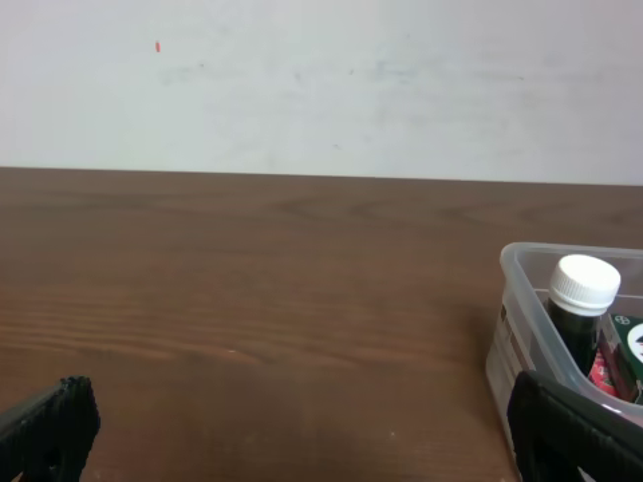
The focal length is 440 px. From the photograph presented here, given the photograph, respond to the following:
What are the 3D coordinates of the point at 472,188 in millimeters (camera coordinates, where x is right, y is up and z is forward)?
(202, 71, 601)

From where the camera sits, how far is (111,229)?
47.2cm

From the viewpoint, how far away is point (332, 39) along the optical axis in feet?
1.72

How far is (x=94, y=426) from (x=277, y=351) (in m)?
0.24

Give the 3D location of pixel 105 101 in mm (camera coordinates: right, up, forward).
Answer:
(-287, 186, 558)

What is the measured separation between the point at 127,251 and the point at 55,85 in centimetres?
28.3

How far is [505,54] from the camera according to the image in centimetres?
53.5

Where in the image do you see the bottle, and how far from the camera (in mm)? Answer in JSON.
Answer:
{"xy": [586, 289], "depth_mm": 227}

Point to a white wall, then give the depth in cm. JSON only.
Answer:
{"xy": [290, 81], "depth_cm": 54.7}

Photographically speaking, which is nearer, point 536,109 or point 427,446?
point 427,446

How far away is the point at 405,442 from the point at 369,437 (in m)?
0.02

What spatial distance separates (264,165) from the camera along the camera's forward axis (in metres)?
0.61

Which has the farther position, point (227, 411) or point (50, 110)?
point (50, 110)

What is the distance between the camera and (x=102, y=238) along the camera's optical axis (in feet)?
1.49

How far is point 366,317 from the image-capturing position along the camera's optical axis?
37.0 cm

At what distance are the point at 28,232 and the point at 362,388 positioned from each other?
1.312 ft

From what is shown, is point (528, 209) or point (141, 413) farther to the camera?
point (528, 209)

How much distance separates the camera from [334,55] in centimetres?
53.3

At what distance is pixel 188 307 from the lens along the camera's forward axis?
0.37 metres
